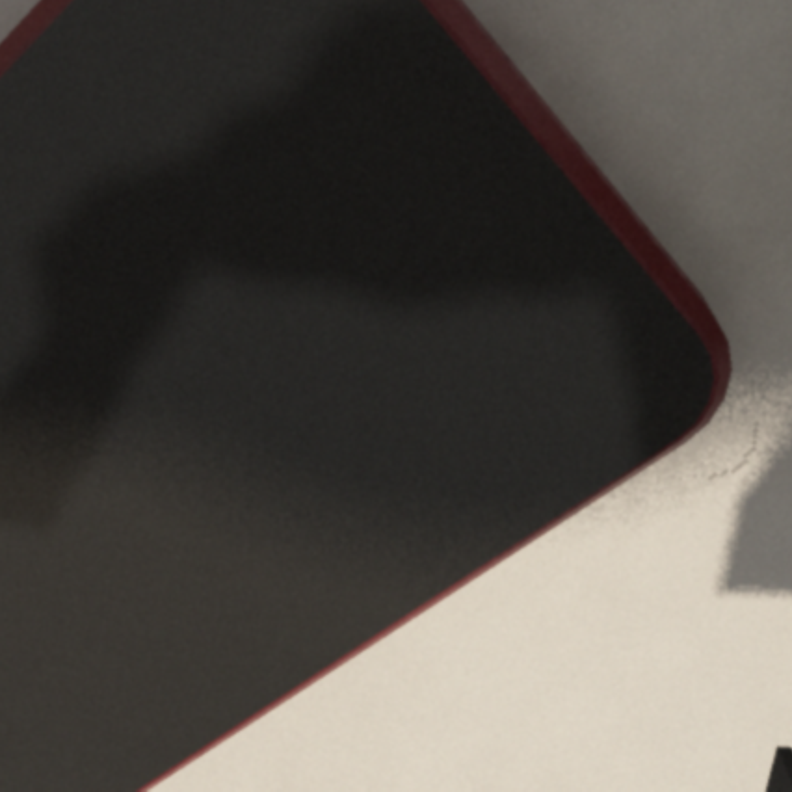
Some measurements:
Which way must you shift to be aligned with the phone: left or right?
Left
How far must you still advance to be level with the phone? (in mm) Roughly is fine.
Roughly 19mm
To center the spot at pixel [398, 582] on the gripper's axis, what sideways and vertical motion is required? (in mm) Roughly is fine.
7mm to the right and 7mm up
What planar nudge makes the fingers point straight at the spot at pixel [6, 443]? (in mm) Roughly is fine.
32mm to the left and 23mm up
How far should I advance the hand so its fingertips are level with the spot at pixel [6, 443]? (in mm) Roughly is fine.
Roughly 20mm
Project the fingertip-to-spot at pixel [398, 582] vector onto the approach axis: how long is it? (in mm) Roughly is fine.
Roughly 20mm
